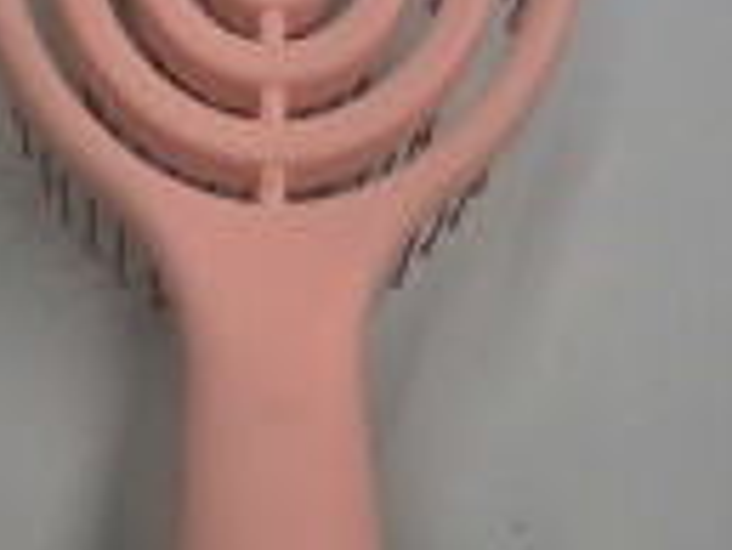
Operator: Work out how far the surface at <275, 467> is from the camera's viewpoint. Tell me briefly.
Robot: Maybe 13.1 cm.
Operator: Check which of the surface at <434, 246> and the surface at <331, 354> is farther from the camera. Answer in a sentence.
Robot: The more distant is the surface at <434, 246>.
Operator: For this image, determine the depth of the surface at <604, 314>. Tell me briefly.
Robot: 18.0 cm.
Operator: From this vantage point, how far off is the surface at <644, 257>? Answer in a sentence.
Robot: The camera is 18.6 cm from the surface at <644, 257>.
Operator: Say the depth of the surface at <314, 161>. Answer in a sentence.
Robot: The depth is 14.7 cm.
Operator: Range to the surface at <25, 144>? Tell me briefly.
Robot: 17.2 cm.
